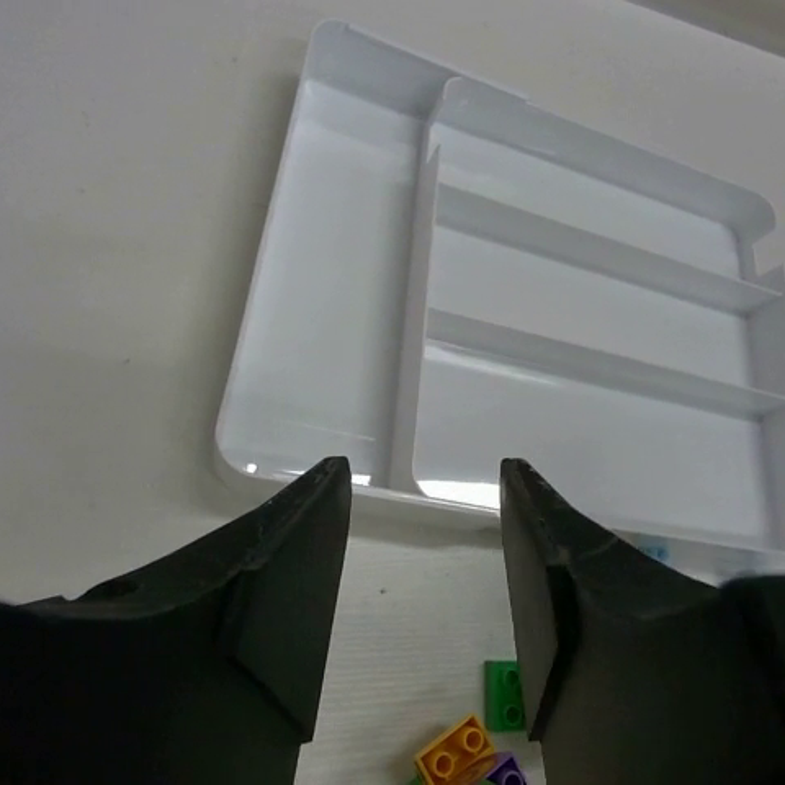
Input: i need the depth for the white tray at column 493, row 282
I need it in inches. Digits only.
Output: 15.3
Input: Is the green square brick at column 504, row 699 positioned less than 4 inches from the arm's fingertips?
Output: no
Input: How far across, left or right, is the white tray from the jaws, in inches? Digits only. Count left as positive.
Output: -1.1
